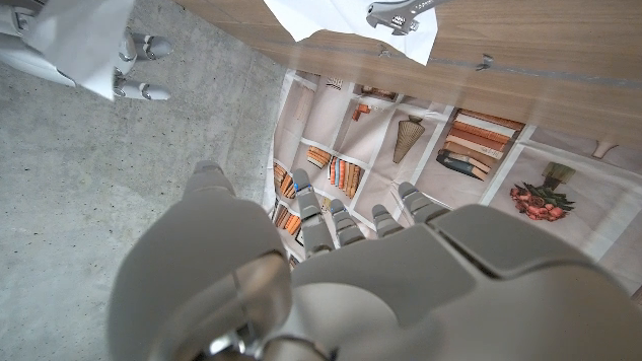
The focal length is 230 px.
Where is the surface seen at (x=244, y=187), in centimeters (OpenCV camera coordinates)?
(-37.5, 3.1, 110.1)

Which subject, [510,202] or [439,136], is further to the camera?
[439,136]

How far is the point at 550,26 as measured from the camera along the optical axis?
0.222m

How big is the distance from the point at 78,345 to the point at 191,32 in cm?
111.5

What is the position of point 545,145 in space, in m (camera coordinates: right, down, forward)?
(0.473, -0.067, 0.491)

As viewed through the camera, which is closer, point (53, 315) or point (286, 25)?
point (286, 25)

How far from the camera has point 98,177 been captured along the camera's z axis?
683 mm

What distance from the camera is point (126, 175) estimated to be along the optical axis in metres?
0.733

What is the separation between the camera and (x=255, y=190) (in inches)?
45.27

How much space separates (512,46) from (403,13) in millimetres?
130

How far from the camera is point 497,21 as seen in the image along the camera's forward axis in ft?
0.790

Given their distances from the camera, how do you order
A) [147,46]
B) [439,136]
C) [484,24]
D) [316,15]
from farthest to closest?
1. [439,136]
2. [316,15]
3. [147,46]
4. [484,24]

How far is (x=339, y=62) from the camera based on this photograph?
0.607 metres

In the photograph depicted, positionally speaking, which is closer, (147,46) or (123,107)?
(147,46)

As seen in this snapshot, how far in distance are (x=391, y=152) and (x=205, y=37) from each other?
0.714 metres

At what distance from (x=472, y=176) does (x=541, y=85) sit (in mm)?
275

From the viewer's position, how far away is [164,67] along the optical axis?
70.6 cm

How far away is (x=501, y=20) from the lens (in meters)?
0.237

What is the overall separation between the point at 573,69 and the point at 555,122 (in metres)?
0.230

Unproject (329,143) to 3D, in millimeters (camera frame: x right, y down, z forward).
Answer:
(31, -132, 886)

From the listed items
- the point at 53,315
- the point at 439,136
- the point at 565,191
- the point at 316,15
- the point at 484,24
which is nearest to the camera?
the point at 484,24

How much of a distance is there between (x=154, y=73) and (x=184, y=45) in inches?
4.92

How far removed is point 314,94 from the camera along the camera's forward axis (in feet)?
3.038
